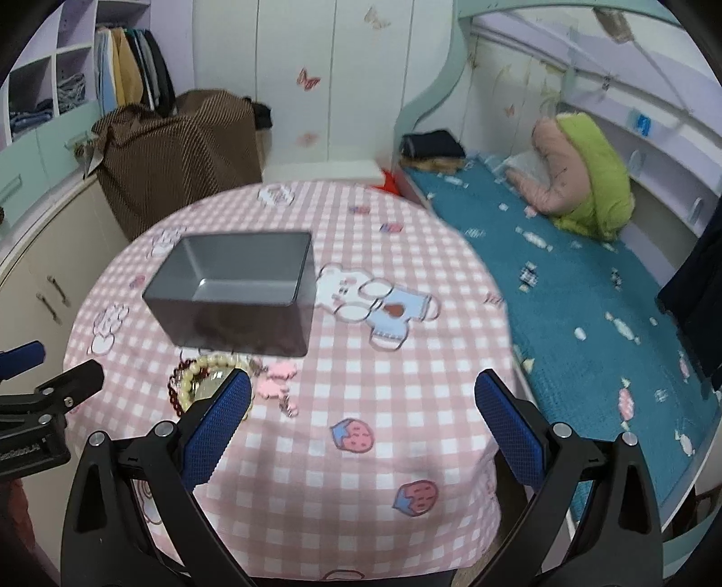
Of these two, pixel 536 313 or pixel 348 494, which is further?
pixel 536 313

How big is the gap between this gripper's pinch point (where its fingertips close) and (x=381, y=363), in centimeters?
10.6

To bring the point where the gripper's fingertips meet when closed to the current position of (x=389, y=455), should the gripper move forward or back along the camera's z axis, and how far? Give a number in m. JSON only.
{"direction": "forward", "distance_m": 0.047}

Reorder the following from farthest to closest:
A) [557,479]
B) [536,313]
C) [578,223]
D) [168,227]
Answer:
1. [578,223]
2. [536,313]
3. [168,227]
4. [557,479]

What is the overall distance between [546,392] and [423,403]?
480 millimetres

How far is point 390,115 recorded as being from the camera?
1.317 metres

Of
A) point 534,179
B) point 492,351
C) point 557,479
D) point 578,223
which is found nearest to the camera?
point 557,479

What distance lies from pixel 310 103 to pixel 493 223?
110.2 centimetres

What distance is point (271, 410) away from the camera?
0.647ft

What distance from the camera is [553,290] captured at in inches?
28.63

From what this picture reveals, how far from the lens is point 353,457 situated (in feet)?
0.573

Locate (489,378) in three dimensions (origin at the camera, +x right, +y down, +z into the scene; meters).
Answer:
(0.050, 0.033, 0.096)

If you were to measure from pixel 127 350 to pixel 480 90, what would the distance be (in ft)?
6.091

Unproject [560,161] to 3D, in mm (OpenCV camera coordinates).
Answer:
(925, -613, 936)

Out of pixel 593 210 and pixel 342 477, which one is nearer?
pixel 342 477

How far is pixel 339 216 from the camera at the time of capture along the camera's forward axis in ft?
1.313

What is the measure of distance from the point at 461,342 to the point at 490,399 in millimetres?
164

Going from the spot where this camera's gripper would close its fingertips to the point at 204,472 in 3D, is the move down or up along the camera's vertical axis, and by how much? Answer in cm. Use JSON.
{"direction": "down", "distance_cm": 1.9}

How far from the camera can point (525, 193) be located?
3.822 ft

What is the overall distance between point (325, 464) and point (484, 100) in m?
1.834

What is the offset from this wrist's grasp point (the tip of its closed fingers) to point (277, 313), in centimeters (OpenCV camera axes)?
(-6.0, -2.3, 6.2)

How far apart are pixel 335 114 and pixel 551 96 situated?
1.460 m

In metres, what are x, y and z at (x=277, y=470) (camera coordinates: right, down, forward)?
(-0.059, 0.125, 0.163)

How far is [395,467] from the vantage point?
0.169 meters

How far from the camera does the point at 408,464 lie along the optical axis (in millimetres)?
171

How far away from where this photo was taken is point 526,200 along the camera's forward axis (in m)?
1.167

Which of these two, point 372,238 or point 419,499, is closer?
point 419,499
